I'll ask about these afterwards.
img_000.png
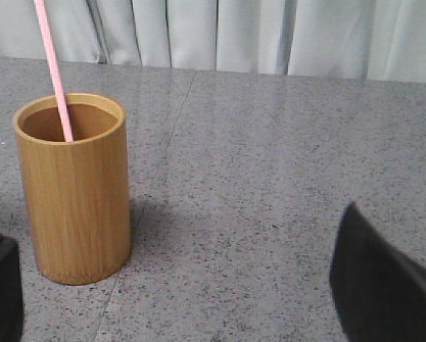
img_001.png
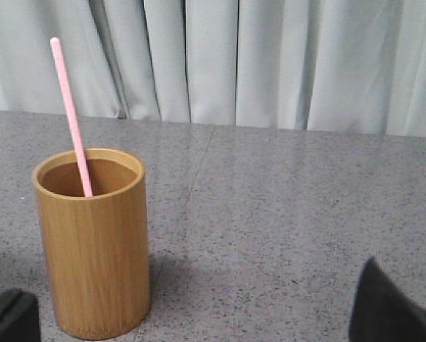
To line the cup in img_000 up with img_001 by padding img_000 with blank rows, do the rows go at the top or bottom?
Top.

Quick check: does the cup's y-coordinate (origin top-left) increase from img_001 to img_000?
No.

